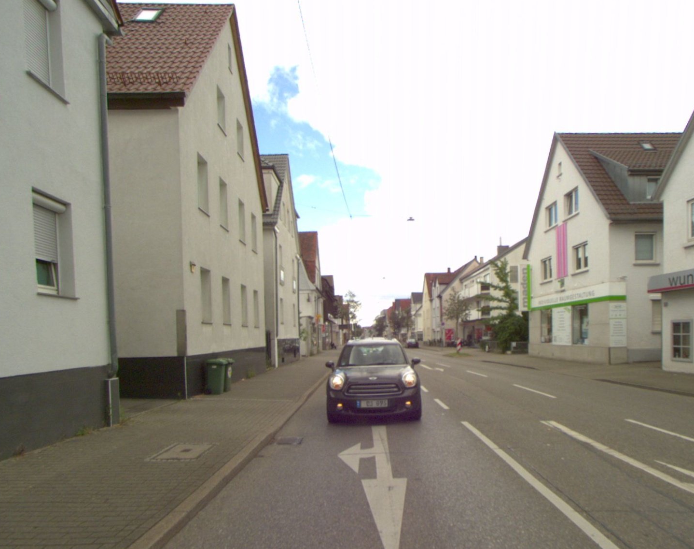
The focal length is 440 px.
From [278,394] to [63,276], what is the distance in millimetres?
6716

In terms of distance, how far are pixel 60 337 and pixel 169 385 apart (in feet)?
14.2

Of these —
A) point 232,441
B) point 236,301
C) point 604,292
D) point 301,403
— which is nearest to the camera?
point 232,441

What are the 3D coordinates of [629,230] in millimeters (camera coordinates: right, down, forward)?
(12896, -1946, 19628)

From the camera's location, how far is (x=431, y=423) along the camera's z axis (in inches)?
304

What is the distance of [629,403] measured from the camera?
370 inches

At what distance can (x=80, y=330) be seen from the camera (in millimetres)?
7165

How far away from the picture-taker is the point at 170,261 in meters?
11.0

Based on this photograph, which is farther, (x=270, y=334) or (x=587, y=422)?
(x=270, y=334)

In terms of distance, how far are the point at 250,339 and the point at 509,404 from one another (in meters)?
10.5

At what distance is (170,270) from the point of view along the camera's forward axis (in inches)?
435

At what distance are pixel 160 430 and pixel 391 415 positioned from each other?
14.2ft

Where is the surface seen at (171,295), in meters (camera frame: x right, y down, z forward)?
(-4.17, 0.58, 10.97)

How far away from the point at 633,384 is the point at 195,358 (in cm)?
1282

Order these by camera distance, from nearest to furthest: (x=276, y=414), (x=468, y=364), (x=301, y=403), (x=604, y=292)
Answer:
(x=276, y=414) < (x=301, y=403) < (x=604, y=292) < (x=468, y=364)

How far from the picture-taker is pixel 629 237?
64.2 feet

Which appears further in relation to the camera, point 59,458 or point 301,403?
point 301,403

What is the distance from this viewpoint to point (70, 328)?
694 cm

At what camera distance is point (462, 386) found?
12.7 m

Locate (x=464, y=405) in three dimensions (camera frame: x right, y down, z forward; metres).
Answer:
(2.68, 2.97, 9.47)

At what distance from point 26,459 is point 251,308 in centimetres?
1164

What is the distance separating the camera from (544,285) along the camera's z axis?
2680 centimetres

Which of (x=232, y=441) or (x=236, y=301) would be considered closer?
(x=232, y=441)
